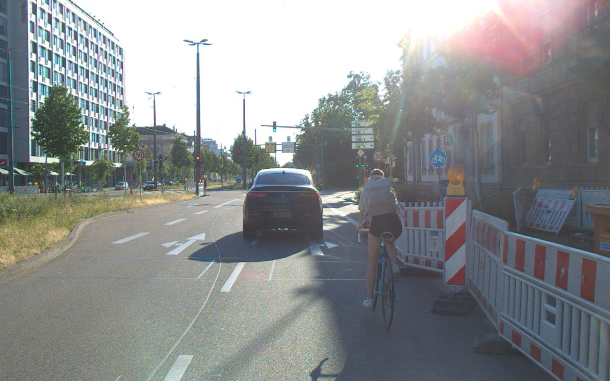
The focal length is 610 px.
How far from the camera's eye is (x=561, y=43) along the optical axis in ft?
69.2

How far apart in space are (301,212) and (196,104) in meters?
38.0

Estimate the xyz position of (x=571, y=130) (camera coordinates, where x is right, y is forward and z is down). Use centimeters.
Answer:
(906, 2053, -195)

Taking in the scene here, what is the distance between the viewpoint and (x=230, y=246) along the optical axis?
13.8m

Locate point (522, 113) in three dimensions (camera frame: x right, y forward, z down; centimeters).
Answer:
(902, 2513, -306)

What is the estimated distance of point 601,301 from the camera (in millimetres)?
3829

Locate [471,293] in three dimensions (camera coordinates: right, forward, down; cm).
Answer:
(204, 748, 120)

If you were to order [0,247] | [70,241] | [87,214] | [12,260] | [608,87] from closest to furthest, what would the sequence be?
[12,260] < [0,247] < [70,241] < [608,87] < [87,214]

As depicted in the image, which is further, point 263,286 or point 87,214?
point 87,214

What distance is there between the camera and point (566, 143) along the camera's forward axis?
2095 centimetres

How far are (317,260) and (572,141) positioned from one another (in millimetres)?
13073

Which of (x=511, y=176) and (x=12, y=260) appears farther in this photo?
(x=511, y=176)

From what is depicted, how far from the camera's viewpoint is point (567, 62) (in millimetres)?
20830

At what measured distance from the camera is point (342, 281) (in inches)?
362

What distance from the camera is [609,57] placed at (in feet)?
52.4

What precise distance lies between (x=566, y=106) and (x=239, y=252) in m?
13.8

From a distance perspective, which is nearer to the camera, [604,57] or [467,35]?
[604,57]

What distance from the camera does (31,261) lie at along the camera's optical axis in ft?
33.2

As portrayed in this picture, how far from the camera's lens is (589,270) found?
4032mm

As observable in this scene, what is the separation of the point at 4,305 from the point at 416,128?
24.1m

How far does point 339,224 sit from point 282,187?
6.53 meters

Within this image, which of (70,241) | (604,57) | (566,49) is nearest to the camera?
(70,241)

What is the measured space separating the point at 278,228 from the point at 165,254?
3261mm
